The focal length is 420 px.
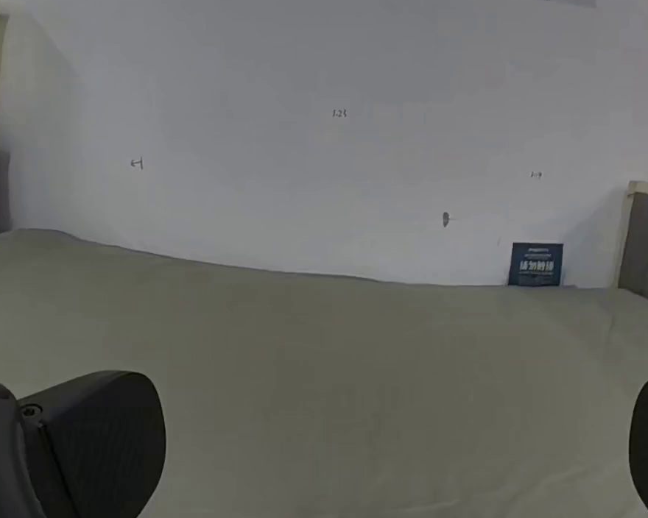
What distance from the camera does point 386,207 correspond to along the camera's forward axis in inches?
47.68

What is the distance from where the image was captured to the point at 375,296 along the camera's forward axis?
1.090 metres

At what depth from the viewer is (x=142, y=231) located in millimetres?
1323

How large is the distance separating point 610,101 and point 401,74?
0.689 m

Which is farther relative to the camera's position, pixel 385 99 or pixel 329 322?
pixel 385 99

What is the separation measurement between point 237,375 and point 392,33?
97.5 centimetres

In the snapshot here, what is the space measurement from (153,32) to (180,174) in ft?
1.523

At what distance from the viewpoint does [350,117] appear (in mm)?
1147

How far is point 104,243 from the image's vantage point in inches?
53.75

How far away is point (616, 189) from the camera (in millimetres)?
1113

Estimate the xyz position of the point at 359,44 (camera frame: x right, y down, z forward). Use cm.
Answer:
(8.8, -60.9, 108.2)

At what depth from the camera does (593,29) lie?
0.972 m

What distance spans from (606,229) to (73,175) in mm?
1822

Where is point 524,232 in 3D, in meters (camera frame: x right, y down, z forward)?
(0.615, -0.065, 1.190)

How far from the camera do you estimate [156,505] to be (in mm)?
420

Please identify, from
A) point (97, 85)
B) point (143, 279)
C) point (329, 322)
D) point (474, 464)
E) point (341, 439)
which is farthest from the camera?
point (97, 85)

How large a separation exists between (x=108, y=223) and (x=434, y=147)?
1.100m

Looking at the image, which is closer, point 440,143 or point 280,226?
point 440,143

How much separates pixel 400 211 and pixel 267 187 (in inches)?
15.76

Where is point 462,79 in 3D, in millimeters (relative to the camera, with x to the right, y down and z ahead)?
(395, -513, 1078)

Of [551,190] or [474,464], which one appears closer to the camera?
[474,464]

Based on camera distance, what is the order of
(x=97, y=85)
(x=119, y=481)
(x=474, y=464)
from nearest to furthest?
(x=119, y=481)
(x=474, y=464)
(x=97, y=85)

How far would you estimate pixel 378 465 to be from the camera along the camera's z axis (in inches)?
20.20
